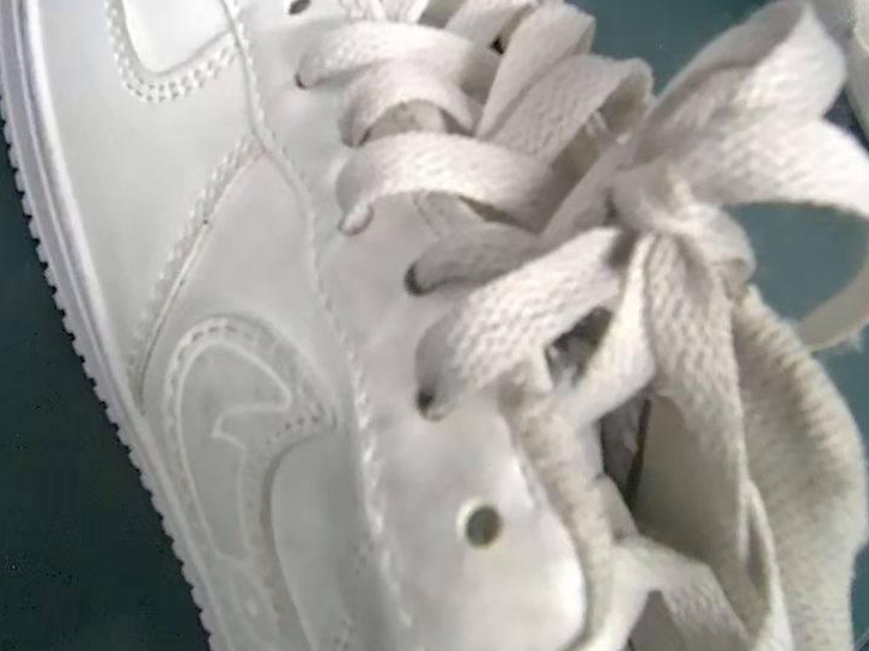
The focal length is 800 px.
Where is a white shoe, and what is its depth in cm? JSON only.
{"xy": [389, 236], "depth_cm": 10.9}
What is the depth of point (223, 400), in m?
0.12
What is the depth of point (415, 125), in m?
0.12
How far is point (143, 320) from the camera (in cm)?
13.3
